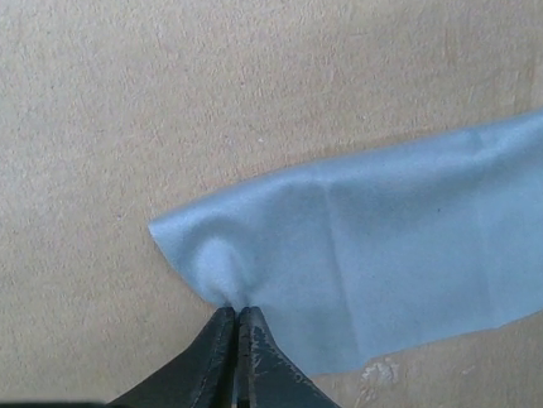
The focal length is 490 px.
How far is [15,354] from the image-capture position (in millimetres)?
142

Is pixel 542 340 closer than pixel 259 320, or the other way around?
pixel 259 320

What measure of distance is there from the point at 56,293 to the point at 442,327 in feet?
0.401

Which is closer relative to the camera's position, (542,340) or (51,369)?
(51,369)

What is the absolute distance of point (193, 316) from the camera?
0.148 metres

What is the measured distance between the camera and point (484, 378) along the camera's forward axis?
0.544ft

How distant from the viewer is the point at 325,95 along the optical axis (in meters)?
0.145

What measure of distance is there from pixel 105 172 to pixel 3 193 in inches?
1.14

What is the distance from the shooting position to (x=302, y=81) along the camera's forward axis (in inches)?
5.66

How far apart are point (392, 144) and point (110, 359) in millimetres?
108

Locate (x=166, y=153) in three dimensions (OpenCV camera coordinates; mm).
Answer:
(-30, -14, 141)

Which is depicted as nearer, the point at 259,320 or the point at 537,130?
the point at 259,320

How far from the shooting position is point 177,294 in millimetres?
147

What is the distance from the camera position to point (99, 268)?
14.3 centimetres

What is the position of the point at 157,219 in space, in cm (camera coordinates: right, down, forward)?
(-3.3, 0.4, 14.3)

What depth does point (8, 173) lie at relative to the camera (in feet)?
0.445

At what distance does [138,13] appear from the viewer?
0.135 meters

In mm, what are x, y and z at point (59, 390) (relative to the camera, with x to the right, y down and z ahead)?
(-65, 57, 146)

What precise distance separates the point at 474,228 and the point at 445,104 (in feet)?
0.131

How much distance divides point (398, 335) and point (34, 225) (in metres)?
0.117

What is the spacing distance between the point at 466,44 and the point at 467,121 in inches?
0.89
